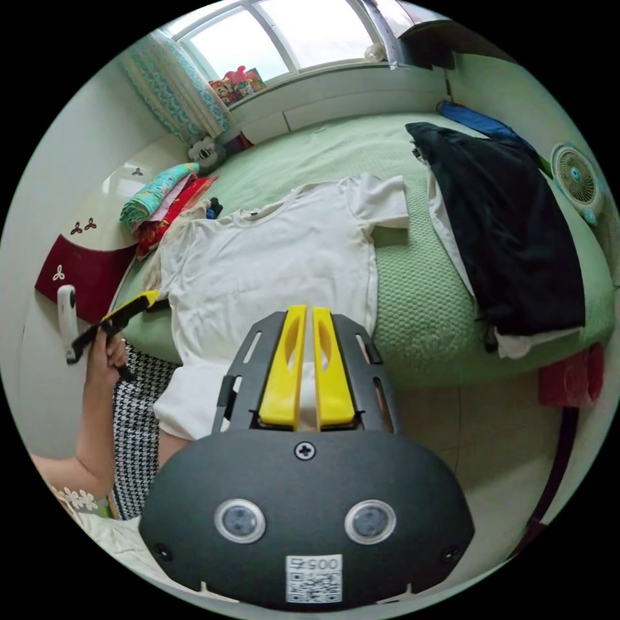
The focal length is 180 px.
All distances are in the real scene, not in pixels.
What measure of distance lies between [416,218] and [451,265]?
0.343 ft

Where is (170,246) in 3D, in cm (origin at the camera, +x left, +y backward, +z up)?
(40.7, -42.7, 20.0)

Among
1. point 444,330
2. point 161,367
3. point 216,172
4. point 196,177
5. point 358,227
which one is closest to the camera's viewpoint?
point 444,330

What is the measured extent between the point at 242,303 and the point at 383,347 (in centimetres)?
23.9

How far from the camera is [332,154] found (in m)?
0.461

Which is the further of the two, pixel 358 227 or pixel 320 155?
pixel 320 155

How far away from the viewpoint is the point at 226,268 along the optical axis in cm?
37.3

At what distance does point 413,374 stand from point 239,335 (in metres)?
0.268

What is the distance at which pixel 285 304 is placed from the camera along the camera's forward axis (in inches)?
10.60

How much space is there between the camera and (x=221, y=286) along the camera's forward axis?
351 mm

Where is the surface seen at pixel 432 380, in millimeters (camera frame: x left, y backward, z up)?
(-167, -198, -90)

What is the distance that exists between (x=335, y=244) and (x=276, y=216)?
0.195 meters

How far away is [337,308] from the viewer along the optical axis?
23.0cm

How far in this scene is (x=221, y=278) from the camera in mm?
364

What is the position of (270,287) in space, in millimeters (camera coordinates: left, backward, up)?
(62, -296, 43)

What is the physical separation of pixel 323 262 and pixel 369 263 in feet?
0.235

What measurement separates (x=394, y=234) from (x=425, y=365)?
19.5 cm

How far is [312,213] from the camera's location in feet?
1.117

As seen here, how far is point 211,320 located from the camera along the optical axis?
33.2cm

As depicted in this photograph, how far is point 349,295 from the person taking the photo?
0.229m

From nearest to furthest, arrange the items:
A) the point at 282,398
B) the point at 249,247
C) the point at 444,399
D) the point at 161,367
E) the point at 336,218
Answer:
the point at 282,398, the point at 336,218, the point at 249,247, the point at 444,399, the point at 161,367

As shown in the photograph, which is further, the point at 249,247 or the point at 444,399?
the point at 444,399

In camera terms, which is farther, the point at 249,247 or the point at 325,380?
the point at 249,247
